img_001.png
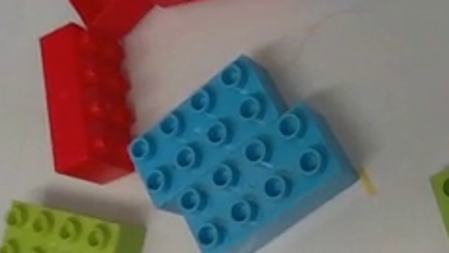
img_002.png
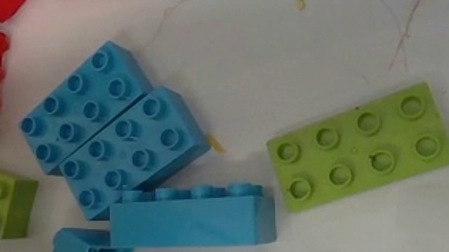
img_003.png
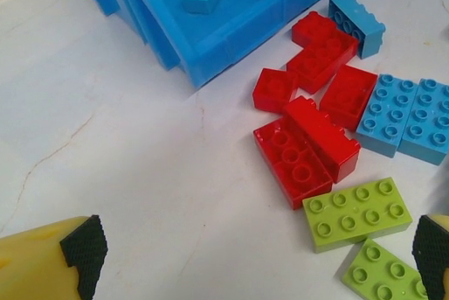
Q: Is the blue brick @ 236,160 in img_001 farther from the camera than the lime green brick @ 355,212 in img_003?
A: yes
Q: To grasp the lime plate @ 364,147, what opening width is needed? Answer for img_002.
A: about 3.1 centimetres
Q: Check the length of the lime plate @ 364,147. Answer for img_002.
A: about 6.3 centimetres
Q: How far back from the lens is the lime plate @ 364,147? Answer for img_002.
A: about 21.4 centimetres
